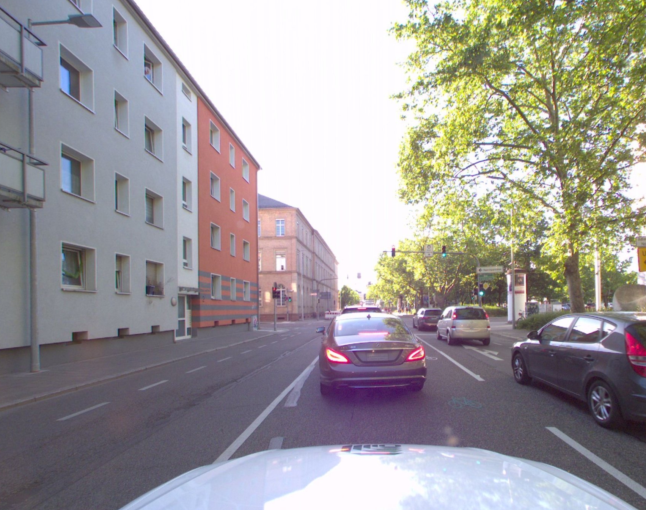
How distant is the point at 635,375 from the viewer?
365cm

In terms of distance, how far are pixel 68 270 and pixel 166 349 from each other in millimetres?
4191

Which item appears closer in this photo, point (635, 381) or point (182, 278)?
point (635, 381)

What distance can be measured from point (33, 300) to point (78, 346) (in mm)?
2332

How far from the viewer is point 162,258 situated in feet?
52.7

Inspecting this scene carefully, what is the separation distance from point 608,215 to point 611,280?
3684 cm

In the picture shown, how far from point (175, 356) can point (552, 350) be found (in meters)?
11.3

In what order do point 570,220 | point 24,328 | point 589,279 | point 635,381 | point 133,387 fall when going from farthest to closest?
1. point 589,279
2. point 570,220
3. point 24,328
4. point 133,387
5. point 635,381

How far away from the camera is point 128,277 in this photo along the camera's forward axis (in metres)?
14.0

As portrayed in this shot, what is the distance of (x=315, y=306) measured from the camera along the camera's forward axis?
5698cm

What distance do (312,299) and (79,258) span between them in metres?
45.0

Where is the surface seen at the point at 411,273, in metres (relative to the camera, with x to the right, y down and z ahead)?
(16.30, 3.33, 65.30)

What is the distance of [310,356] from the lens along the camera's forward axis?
38.1ft

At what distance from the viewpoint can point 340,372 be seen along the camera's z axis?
5.53 metres

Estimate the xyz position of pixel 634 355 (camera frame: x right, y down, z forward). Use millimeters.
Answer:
(3586, 1116, 3730)

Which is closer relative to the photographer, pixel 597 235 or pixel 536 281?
pixel 597 235

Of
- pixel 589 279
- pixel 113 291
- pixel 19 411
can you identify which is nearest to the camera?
pixel 19 411

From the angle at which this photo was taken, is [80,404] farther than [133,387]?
No

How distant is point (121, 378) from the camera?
918cm

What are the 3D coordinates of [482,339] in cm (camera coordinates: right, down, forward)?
(645, 334, 1388)

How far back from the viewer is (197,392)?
283 inches

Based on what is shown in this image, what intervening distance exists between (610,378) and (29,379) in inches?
444

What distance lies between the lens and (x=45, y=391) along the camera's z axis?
771 centimetres
